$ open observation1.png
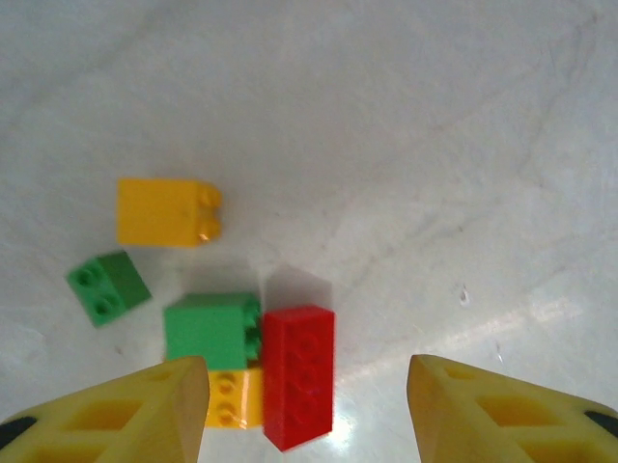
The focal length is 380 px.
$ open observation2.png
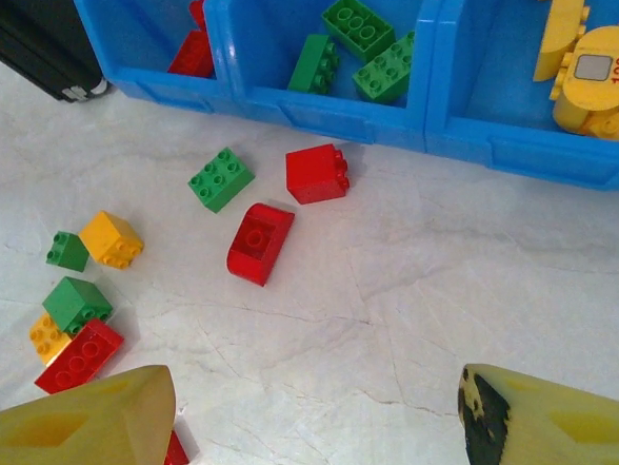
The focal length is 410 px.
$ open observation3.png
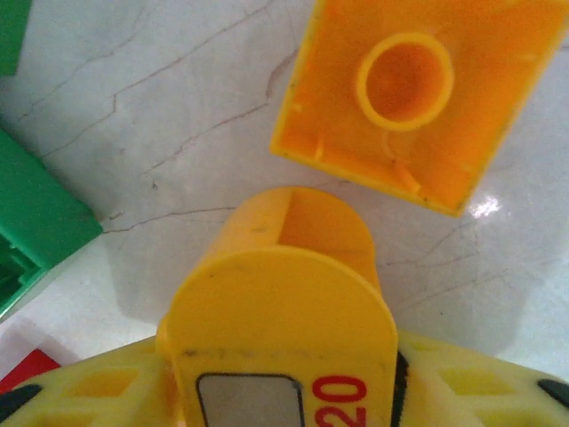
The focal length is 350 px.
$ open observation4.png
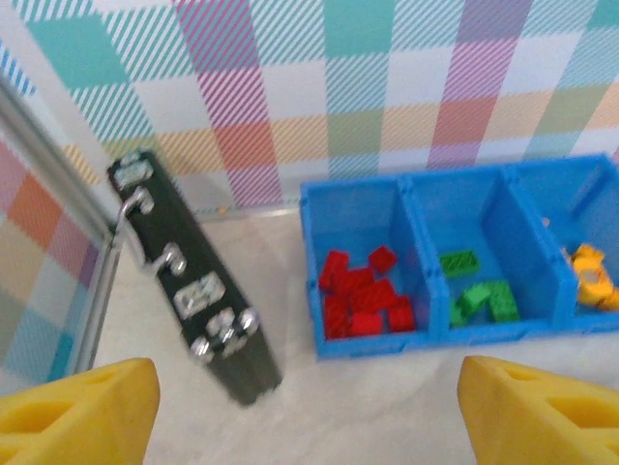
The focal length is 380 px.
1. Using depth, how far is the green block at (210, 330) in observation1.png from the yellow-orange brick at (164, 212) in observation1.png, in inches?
2.3
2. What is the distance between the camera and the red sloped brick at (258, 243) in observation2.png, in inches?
12.5
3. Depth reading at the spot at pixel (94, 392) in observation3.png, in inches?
2.7
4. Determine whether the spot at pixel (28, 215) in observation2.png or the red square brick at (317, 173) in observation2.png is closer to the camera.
red square brick at (317, 173) in observation2.png
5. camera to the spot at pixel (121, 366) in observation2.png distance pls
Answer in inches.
13.7
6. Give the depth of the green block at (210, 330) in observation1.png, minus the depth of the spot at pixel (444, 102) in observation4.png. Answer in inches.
-15.6
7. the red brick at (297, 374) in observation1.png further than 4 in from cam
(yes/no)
yes
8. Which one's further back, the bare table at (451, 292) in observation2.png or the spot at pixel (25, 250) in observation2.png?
spot at pixel (25, 250) in observation2.png
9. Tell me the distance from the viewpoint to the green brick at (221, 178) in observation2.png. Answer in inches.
13.7
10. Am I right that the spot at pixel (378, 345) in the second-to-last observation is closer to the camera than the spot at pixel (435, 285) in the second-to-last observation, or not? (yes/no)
yes
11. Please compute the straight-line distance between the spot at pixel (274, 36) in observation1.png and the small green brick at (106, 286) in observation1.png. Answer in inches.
6.1
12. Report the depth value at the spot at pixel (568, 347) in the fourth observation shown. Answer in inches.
19.8
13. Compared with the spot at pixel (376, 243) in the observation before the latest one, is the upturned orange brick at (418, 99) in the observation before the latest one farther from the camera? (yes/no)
no
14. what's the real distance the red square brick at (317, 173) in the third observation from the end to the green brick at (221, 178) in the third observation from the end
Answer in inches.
3.5
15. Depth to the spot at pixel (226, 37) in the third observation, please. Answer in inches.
2.7
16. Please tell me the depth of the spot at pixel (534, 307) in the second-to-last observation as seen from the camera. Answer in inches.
3.2
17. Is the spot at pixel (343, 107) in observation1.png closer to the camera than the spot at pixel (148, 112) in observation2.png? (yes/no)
yes
